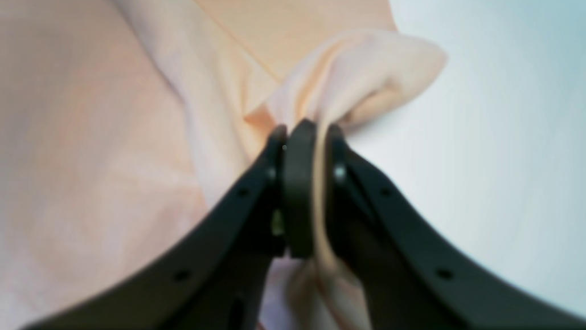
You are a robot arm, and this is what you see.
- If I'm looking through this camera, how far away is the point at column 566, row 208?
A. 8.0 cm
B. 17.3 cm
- B.
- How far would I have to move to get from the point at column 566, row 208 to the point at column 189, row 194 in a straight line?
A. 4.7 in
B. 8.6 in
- B.
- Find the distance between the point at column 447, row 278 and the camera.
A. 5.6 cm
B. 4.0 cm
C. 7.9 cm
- A.
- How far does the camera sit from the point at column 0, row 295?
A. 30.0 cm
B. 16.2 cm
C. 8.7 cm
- B.
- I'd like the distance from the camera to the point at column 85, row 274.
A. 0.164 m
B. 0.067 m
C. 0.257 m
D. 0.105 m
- A.
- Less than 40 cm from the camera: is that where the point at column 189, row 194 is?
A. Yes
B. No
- A.
